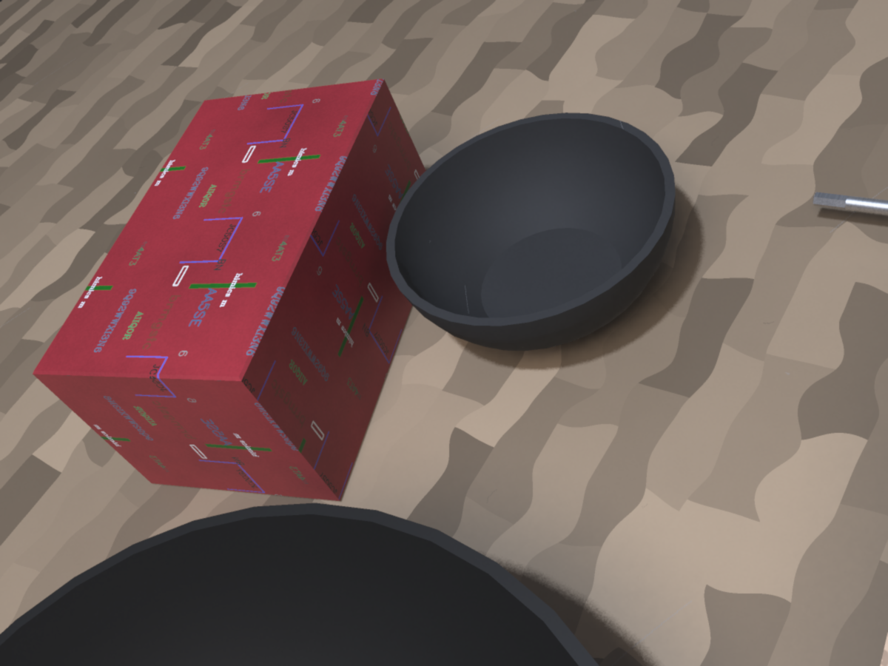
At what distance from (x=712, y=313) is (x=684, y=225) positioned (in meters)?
0.042

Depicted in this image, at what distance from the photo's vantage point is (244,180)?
309 millimetres

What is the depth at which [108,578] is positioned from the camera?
232 mm

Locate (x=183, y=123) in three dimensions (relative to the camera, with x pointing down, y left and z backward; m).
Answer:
(-0.109, 0.135, -0.485)

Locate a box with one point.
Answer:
(249, 297)

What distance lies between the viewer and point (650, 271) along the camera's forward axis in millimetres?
277

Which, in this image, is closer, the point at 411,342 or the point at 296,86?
the point at 411,342

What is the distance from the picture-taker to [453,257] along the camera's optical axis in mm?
332

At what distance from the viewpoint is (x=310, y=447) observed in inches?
11.05

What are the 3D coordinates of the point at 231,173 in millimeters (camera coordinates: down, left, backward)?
(-54, 71, -314)

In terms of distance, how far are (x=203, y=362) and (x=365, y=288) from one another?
7.0cm

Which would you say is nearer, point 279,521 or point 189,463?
point 279,521

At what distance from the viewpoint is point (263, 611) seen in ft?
0.782

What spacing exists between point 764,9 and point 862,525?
0.235m

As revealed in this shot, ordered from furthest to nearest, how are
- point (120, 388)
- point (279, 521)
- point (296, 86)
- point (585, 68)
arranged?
point (296, 86) > point (585, 68) > point (120, 388) > point (279, 521)

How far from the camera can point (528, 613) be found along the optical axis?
0.189 metres

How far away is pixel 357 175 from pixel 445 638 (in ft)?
0.504

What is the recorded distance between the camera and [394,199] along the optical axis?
12.95 inches
